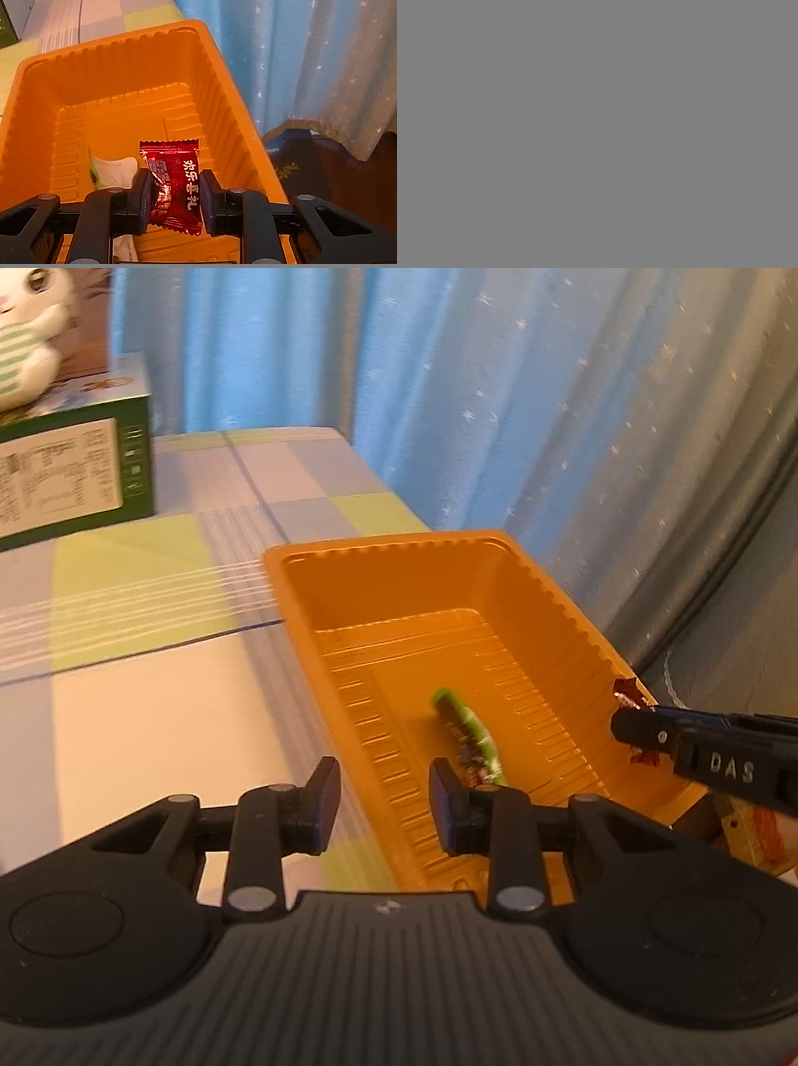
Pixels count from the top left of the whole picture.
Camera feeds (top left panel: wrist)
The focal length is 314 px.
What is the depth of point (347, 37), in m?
0.828
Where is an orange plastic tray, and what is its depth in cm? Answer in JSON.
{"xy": [109, 48], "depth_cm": 33.3}
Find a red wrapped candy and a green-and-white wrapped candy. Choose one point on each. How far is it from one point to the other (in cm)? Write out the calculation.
Red wrapped candy: at (174, 181), depth: about 14.1 cm
Green-and-white wrapped candy: at (109, 170), depth: about 25.5 cm
Difference across the image: about 5.8 cm
Depth difference = 25.5 - 14.1 = 11.4 cm
Straight-line distance = sqrt(difference across the image^2 + depth difference^2) = sqrt(5.8^2 + 11.4^2) = 12.8 cm
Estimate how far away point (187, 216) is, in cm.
13.4
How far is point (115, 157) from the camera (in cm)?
29.9
